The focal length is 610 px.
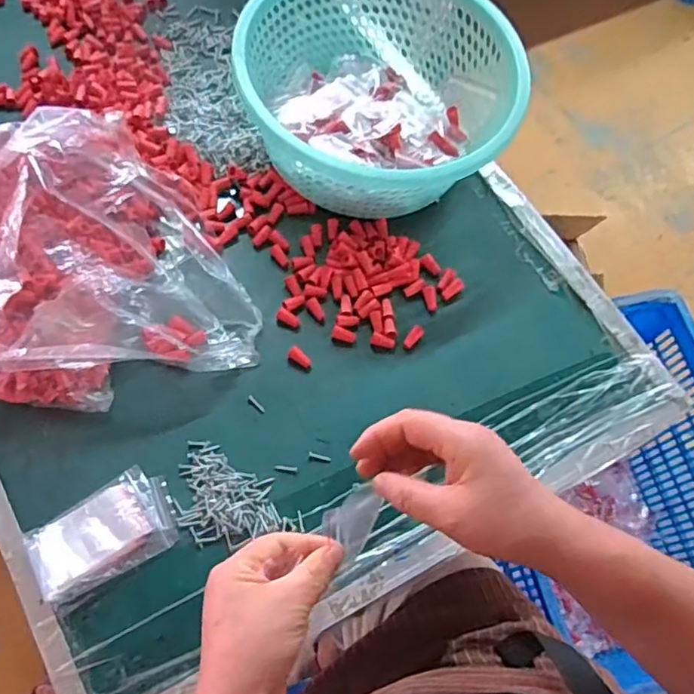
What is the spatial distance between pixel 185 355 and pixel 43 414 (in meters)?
0.141

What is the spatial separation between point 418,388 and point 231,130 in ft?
1.137

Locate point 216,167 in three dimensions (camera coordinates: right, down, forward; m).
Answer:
(-0.139, -0.184, 0.653)

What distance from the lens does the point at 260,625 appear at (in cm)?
32.7

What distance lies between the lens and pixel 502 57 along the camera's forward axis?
0.653 meters

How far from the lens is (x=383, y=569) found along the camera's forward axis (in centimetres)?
49.0

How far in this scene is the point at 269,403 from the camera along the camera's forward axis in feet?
1.802

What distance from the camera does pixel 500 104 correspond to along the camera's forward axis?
25.58 inches

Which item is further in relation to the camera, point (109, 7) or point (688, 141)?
point (688, 141)

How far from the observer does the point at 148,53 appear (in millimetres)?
736

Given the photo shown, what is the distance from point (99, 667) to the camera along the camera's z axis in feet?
1.418

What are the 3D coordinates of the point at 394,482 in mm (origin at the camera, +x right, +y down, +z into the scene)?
(29, 86, 372)

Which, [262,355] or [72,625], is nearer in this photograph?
[72,625]

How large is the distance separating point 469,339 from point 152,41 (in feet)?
1.702

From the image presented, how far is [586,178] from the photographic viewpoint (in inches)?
69.18

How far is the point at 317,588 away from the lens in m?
0.353

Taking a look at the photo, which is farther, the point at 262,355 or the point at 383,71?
the point at 383,71

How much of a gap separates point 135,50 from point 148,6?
71mm

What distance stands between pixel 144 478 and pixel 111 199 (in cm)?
27.7

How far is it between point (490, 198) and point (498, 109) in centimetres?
8.4

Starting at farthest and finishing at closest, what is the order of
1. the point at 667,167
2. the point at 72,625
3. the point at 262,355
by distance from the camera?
the point at 667,167, the point at 262,355, the point at 72,625

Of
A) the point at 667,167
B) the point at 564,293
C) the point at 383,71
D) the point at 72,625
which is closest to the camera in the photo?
the point at 72,625

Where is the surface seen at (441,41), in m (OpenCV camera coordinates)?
(0.094, -0.314, 0.696)
